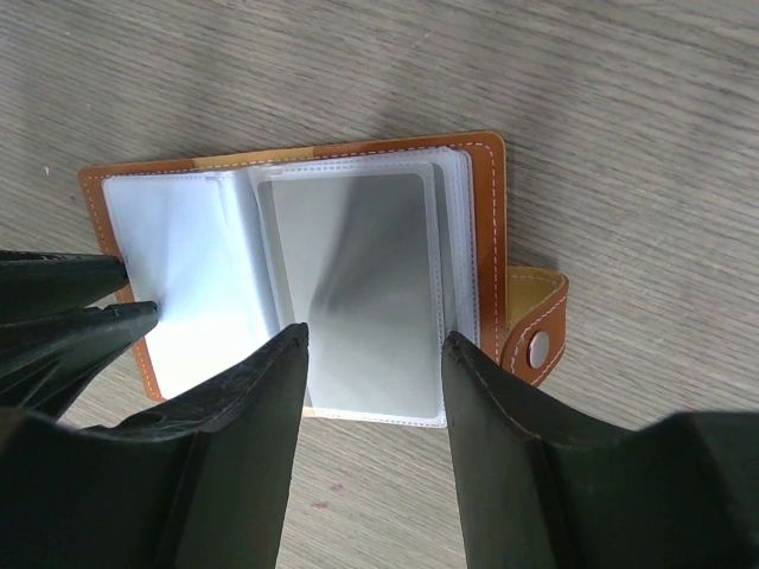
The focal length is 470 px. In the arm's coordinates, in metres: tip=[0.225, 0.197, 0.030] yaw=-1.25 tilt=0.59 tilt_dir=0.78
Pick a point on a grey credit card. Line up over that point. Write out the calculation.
Grey credit card: at (356, 285)
Where the gripper would land: (378, 331)
Gap right in the picture: about -0.007 m
Gap up in the picture: about 0.016 m
Picture right, in the arm's axes = (cos(yaw), sin(yaw)) = (cos(-1.25), sin(-1.25)) = (0.315, -0.949)
Picture up, in the arm's axes = (-sin(yaw), cos(yaw)) = (0.949, 0.315)
Move = gap right * picture right + gap up * picture up = -0.007 * (0.315, -0.949) + 0.016 * (0.949, 0.315) = (0.013, 0.012) m
Goal = tip + move = (0.225, 0.197) + (0.013, 0.012) = (0.238, 0.209) m
Distance to move = sqrt(0.013^2 + 0.012^2) = 0.018 m
Lined up before the move (within 0.02 m)? 0.018 < 0.02, so yes
